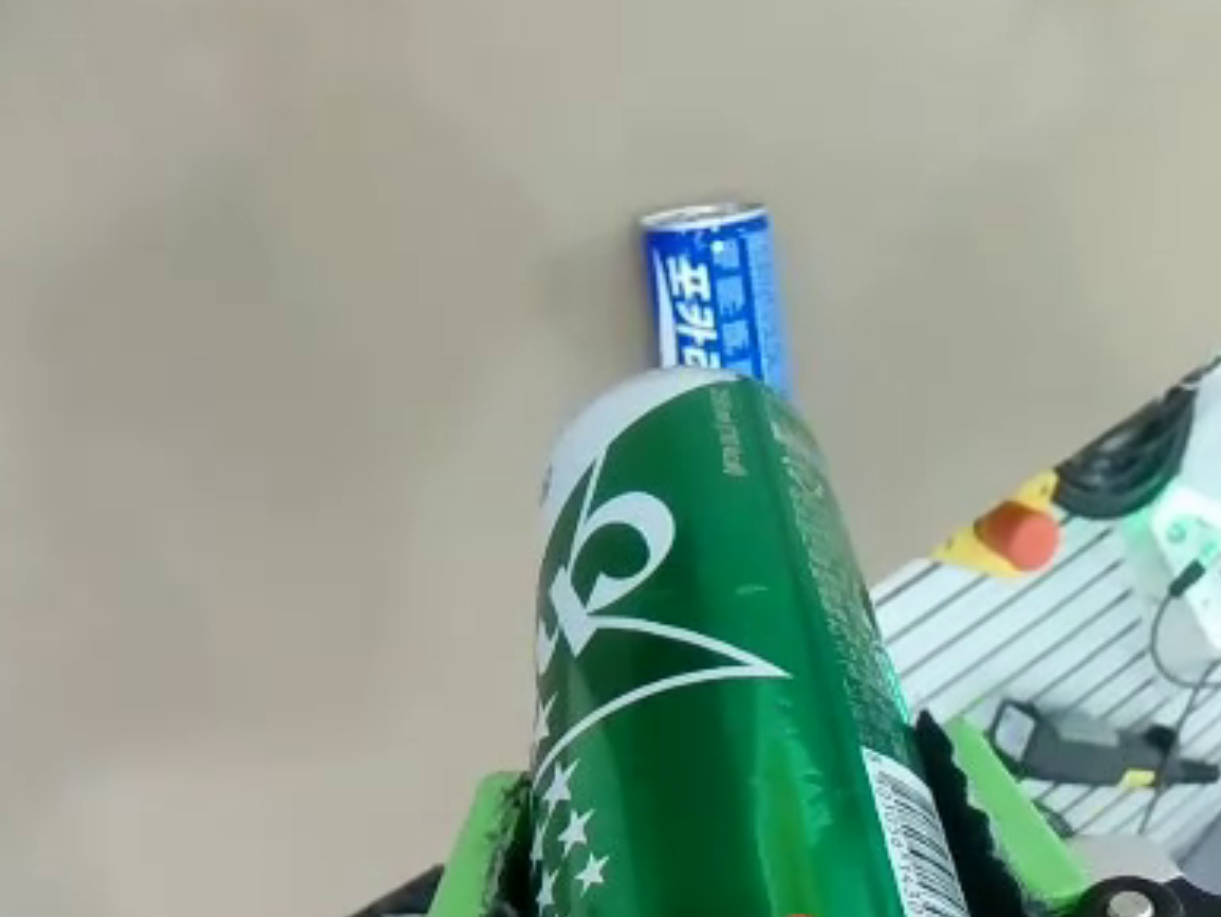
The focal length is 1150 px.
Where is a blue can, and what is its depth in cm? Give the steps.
Pixel: (711, 274)
Edges: (654, 309), (774, 294)
Apparent size = √((774 − 654)² + (309 − 294)²) = 121 px
True size ≈ 4.8 cm
Distance = focal length × true size ÷ apparent size = 1150 × 4.8 ÷ 121 = 45.6 cm
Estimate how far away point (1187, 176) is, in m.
0.571
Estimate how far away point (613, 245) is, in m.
0.476
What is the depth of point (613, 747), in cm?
12.3
